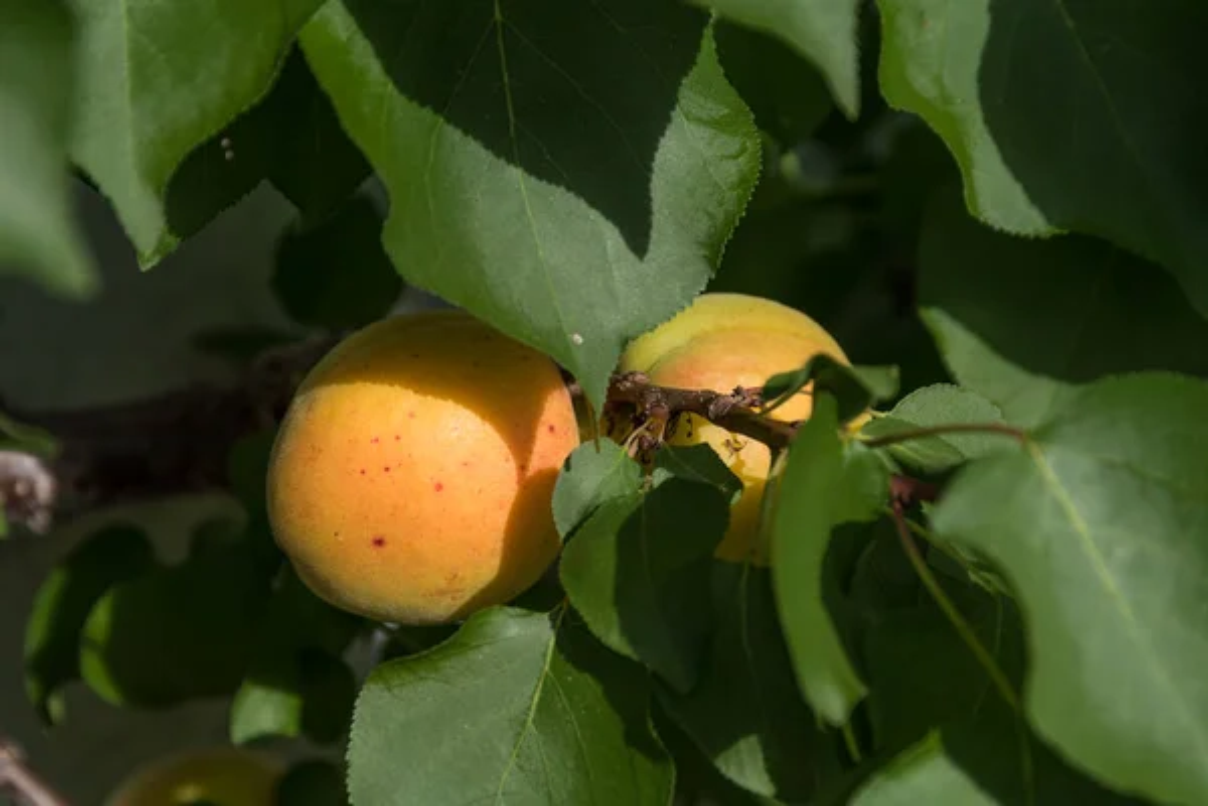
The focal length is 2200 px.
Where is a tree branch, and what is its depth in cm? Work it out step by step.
Location: (701, 406)
Opposite edges: (609, 389), (796, 428)
Span in the image = sqrt((796 - 609)^2 + (428 - 389)^2) = 191 px
Actual span ≈ 2.9 cm
Depth = focal length * actual span / span in the image = 2200 * 2.9 / 191 = 33.4 cm
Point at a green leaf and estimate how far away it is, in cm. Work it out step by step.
Location: (804, 549)
Opposite edges: (816, 710), (824, 395)
Span in the image = sqrt((824 - 816)^2 + (710 - 395)^2) = 315 px
Actual span ≈ 4.1 cm
Depth = focal length * actual span / span in the image = 2200 * 4.1 / 315 = 28.6 cm
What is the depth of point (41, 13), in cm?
24.4
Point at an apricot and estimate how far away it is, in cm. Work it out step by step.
Location: (421, 468)
Opposite edges: (329, 601), (510, 339)
Span in the image = sqrt((510 - 329)^2 + (601 - 339)^2) = 318 px
Actual span ≈ 4.9 cm
Depth = focal length * actual span / span in the image = 2200 * 4.9 / 318 = 33.9 cm
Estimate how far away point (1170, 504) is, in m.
0.291
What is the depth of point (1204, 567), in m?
0.287
